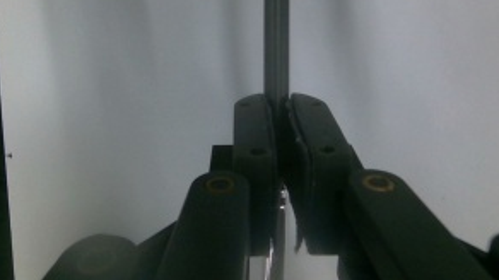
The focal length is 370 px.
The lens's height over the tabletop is 16 cm.
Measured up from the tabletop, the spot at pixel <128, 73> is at 0 cm.
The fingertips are 4 cm off the tabletop.
